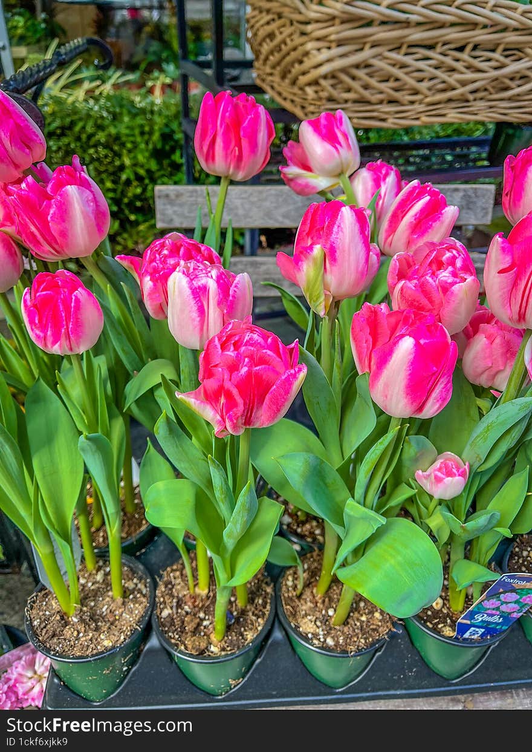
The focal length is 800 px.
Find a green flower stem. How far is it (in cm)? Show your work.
Position in the image: (127, 470)
Edge pixels: (126, 415), (129, 513)
Apparent size = √((129 − 126)² + (513 − 415)²) = 98 px
Physical size ≈ 10.9 cm
Distance from the camera = focal length × physical size / apparent size = 800 × 10.9 / 98 = 89.0 cm
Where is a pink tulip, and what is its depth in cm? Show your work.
Position in the image: (245, 378)
Edge pixels: (204, 417), (296, 340)
Apparent size = √((296 − 204)² + (417 − 340)²) = 120 px
Physical size ≈ 8.1 cm
Distance from the camera = focal length × physical size / apparent size = 800 × 8.1 / 120 = 54.0 cm
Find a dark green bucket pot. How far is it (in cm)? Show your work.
Position in the image: (104, 663)
Edge pixels: (70, 687), (154, 588)
Apparent size = √((154 − 70)² + (687 − 588)²) = 130 px
Physical size ≈ 12.2 cm
Distance from the camera = focal length × physical size / apparent size = 800 × 12.2 / 130 = 75.1 cm
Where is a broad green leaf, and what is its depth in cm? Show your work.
Position in the image: (54, 455)
Edge pixels: (39, 380), (69, 539)
Apparent size = √((69 − 39)² + (539 − 380)²) = 162 px
Physical size ≈ 14.8 cm
Distance from the camera = focal length × physical size / apparent size = 800 × 14.8 / 162 = 73.1 cm
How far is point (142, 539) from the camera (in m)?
0.871
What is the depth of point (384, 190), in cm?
71.7
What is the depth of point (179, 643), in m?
0.749
